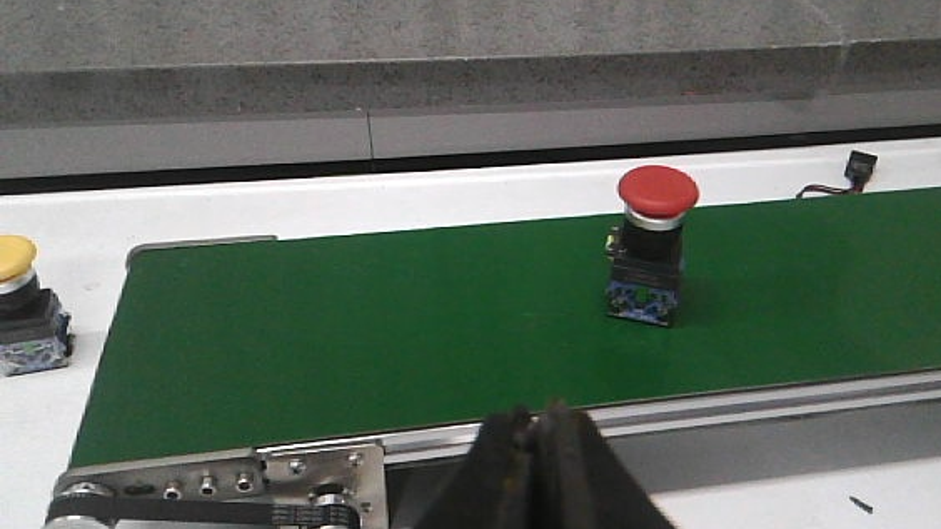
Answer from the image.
1. With the gripper at the image centre, which of its sides is more likely to bump the green conveyor, left or right?
Left.
2. In the camera image, with column numbers increasing leftward, does the green conveyor have a smaller or larger column number than the gripper?
Larger.
3. Would an arrow drawn from the gripper pointing away from the yellow button at pixel x=17, y=249 aim to the left or right?
Right.
